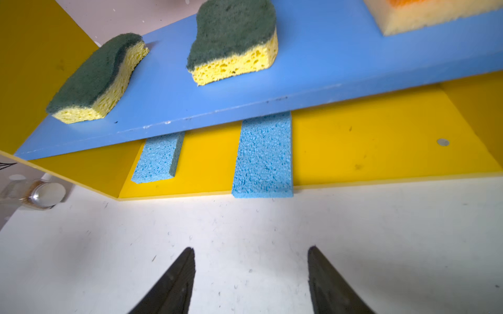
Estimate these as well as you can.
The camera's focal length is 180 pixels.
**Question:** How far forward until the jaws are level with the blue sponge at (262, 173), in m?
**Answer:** 0.128m.

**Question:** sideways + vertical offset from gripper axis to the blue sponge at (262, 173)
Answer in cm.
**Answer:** 1.7cm to the right and 3.4cm down.

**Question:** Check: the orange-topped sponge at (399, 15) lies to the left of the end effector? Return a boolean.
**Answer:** False

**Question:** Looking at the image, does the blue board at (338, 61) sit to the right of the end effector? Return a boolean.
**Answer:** True

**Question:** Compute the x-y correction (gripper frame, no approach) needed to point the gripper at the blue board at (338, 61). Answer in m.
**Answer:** 0.057m to the right and 0.086m up.

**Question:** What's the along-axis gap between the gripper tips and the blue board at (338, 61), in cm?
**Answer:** 6.3cm.

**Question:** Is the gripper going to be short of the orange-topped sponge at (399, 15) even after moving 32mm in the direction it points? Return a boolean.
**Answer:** True

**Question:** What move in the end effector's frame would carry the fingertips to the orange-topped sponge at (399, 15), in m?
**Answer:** 0.087m to the right, 0.109m up and 0.062m forward.

